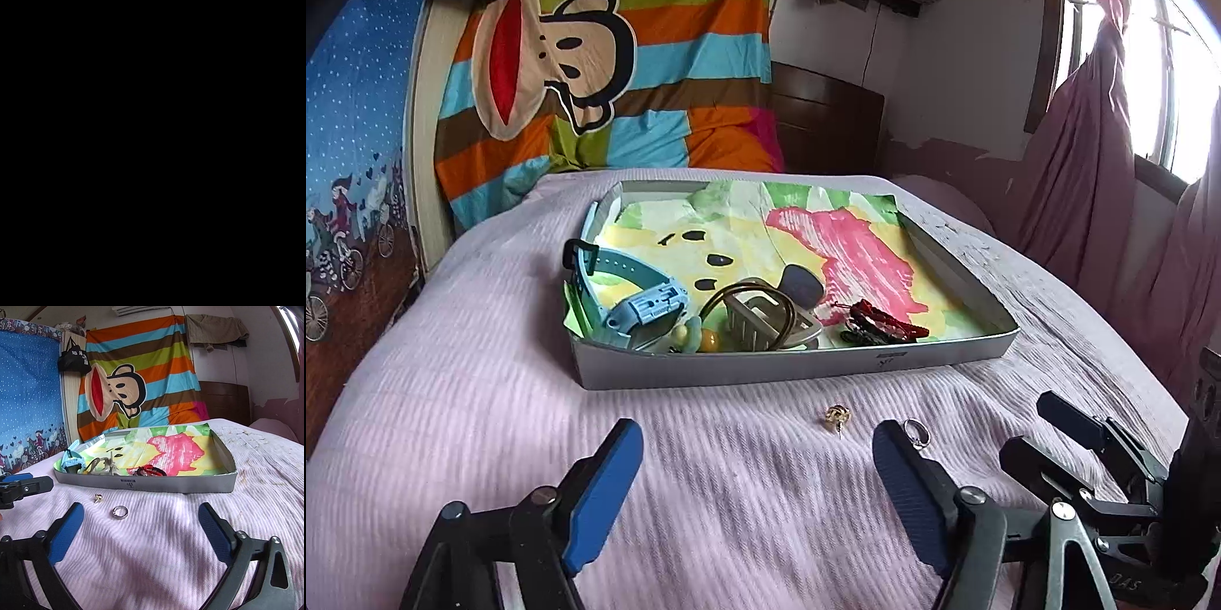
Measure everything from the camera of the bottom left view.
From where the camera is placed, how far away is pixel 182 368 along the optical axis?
1270 mm

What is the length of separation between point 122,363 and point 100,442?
1.383m

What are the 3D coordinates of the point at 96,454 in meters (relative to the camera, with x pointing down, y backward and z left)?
(-0.011, -0.374, 0.153)

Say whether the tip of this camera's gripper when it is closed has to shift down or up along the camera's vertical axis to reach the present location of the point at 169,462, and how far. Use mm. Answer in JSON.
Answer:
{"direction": "up", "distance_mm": 33}

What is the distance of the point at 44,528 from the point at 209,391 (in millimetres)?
1679

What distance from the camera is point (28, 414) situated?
675 millimetres

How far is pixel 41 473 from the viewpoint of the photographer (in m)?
0.250

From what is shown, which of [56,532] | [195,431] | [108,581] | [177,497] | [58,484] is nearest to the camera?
[56,532]

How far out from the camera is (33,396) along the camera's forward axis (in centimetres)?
68.4

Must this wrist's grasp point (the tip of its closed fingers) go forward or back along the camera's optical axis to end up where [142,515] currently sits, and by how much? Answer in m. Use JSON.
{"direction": "forward", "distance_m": 0.038}

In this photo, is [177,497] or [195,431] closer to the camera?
[177,497]

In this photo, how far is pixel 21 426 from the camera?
62.4 cm

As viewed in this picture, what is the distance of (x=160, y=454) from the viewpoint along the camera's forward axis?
33.2 cm

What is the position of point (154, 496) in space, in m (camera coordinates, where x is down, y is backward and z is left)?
(0.051, -0.190, -0.003)

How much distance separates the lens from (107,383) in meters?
1.288

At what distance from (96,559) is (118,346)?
1.854 metres

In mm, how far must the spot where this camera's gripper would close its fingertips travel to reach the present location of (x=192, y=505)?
74

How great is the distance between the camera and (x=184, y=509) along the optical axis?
16.0 centimetres

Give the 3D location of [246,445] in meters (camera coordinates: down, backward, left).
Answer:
(-0.034, -0.301, -0.238)

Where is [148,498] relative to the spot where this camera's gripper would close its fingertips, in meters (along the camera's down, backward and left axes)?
(0.012, -0.060, -0.006)

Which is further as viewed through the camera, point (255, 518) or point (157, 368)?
point (157, 368)

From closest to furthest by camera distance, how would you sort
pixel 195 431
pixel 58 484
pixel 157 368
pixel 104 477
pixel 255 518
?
pixel 255 518 → pixel 104 477 → pixel 58 484 → pixel 195 431 → pixel 157 368

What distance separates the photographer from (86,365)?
107.6cm

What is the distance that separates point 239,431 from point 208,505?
14.58 inches

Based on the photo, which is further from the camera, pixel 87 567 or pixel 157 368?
pixel 157 368

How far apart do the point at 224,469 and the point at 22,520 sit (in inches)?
13.64

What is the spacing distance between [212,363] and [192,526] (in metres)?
1.765
